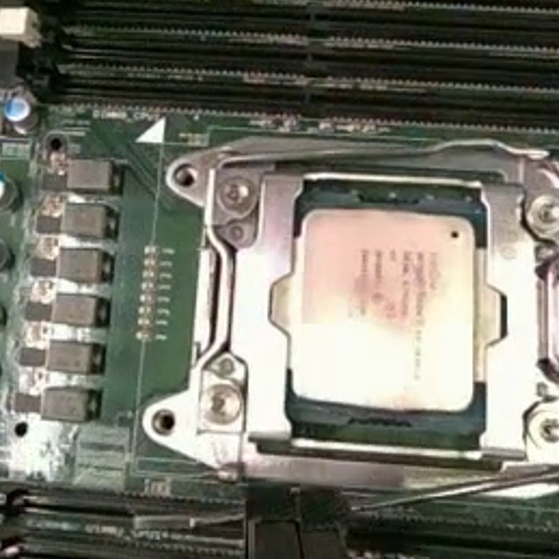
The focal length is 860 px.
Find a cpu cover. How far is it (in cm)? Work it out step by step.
Location: (549, 283)
Edges: (378, 488), (396, 145)
Span in the image = √((396 - 378)² + (488 - 145)²) = 343 px
Physical span ≈ 7.5 cm
Distance = focal length · physical span / span in the image = 860 · 7.5 / 343 = 18.8 cm
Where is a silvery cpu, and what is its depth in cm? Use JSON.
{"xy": [387, 305], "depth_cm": 18.4}
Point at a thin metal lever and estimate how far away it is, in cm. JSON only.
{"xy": [519, 475], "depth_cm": 17.9}
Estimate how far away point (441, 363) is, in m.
0.18
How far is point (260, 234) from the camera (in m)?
0.19
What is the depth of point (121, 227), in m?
0.20
